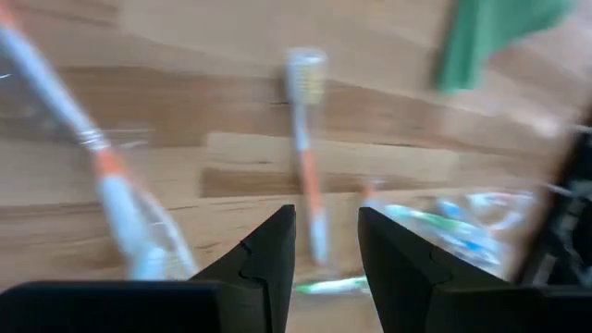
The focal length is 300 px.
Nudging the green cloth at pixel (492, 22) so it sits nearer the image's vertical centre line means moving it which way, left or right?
Left.

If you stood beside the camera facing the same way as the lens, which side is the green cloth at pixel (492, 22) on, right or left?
Right.

